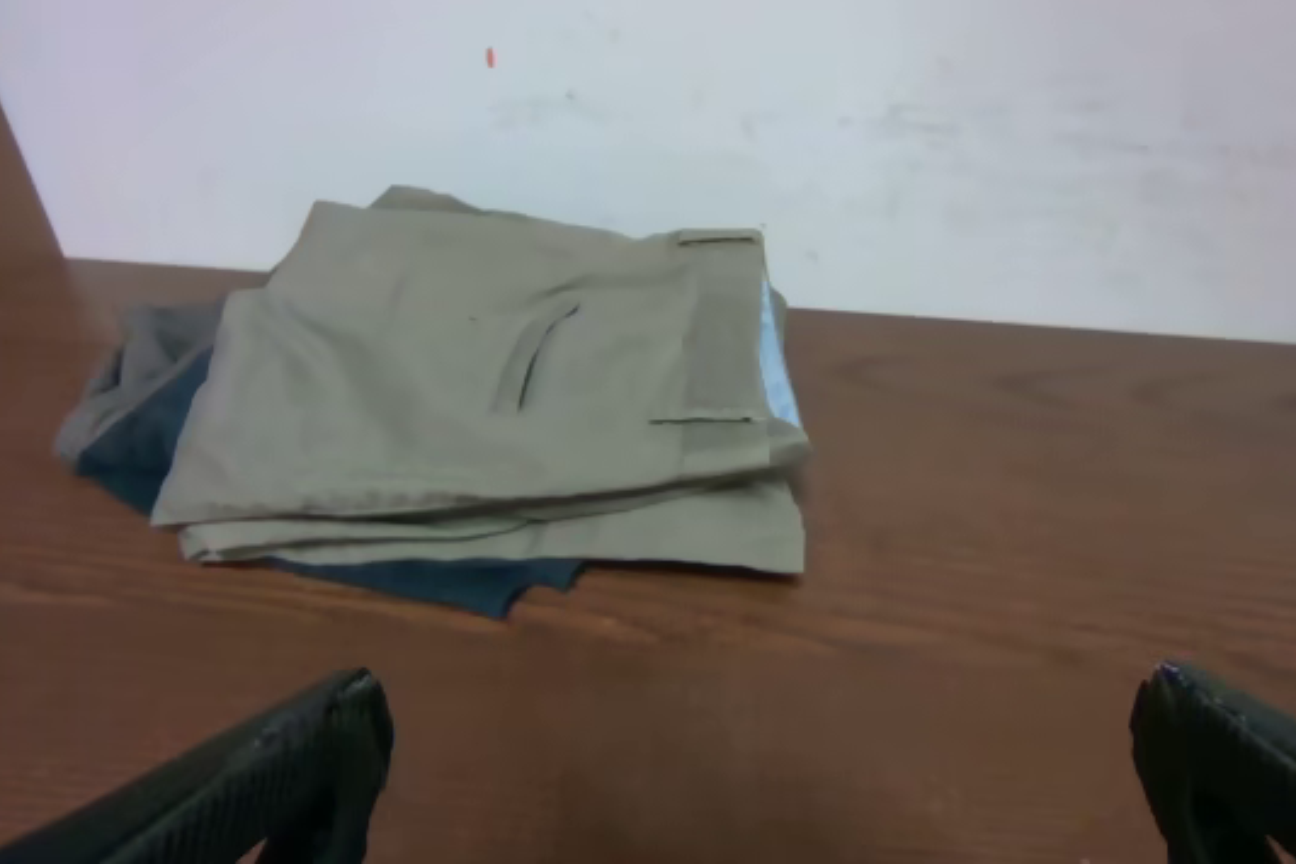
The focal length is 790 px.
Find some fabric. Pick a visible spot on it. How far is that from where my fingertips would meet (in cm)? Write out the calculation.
Where the fingertips would meet: at (756, 707), depth ≈ 9.5 cm
Fabric: at (498, 365), depth ≈ 36.0 cm
Forward = object depth − fingertip depth = 36.0 − 9.5 = 26.5 cm
Right of the fingertips ≈ -12.0 cm
Down from the fingertips ≈ -6.2 cm
Total distance = √(forward² + right² + down²) = √(26.5² + (-12.0)² + (-6.2)²) = 29.7 cm
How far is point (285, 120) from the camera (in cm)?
56.1
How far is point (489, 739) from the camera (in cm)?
27.7
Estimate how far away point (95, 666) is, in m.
0.29
